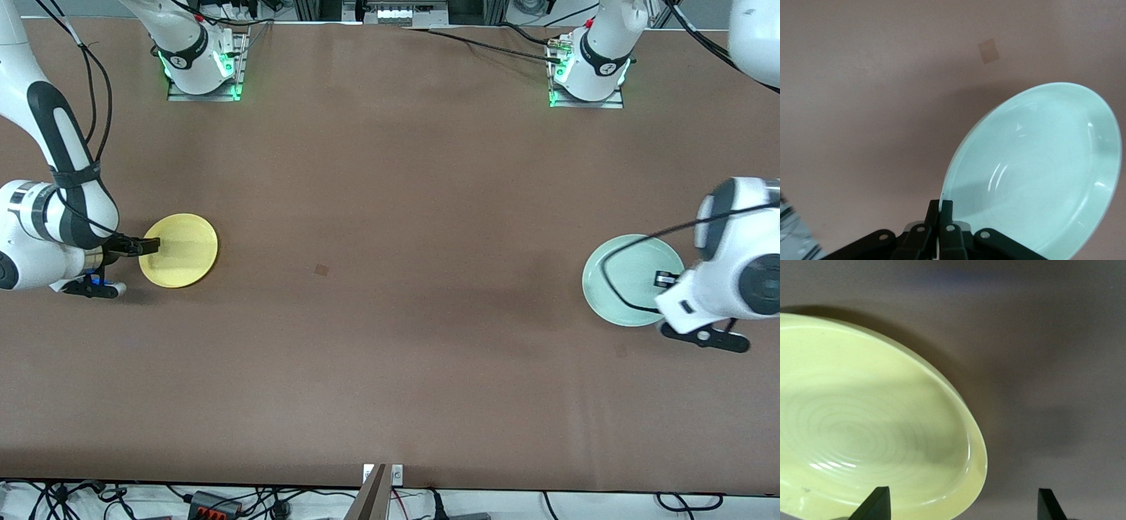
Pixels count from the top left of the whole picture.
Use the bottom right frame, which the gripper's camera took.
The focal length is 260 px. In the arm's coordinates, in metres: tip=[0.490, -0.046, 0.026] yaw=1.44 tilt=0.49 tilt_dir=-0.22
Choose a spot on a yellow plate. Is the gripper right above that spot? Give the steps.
Yellow plate: at (859, 432)
Spot straight below the gripper: (969, 470)
Error right in the picture ≈ -0.073 m
Error up in the picture ≈ 0.026 m
Picture right, in the arm's axes = (cos(yaw), sin(yaw)) = (cos(1.44), sin(1.44)) = (0.130, 0.991)
Picture up, in the arm's axes = (-sin(yaw), cos(yaw)) = (-0.991, 0.130)
Move = error right * picture right + error up * picture up = -0.073 * (0.130, 0.991) + 0.026 * (-0.991, 0.130) = (-0.035, -0.069) m
Goal = tip + move = (0.490, -0.046) + (-0.035, -0.069) = (0.455, -0.115) m
Length of the move = sqrt((-0.035)^2 + (-0.069)^2) = 0.077 m
Lined up (within 0.02 m)? 0.077 >= 0.02, so no
